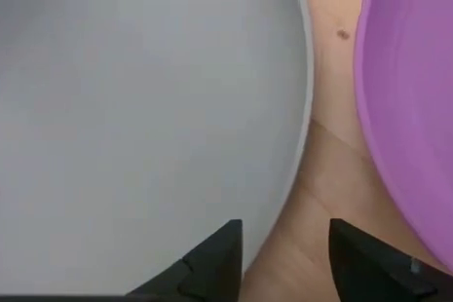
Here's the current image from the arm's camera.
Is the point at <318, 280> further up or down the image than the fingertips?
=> In the image, the point at <318, 280> appears further down.
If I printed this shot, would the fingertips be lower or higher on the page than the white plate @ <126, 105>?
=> In the shot, the fingertips appear lower than the white plate @ <126, 105>.
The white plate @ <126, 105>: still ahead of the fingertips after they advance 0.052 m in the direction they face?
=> Yes
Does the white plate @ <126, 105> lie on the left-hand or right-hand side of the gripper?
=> The white plate @ <126, 105>? left.
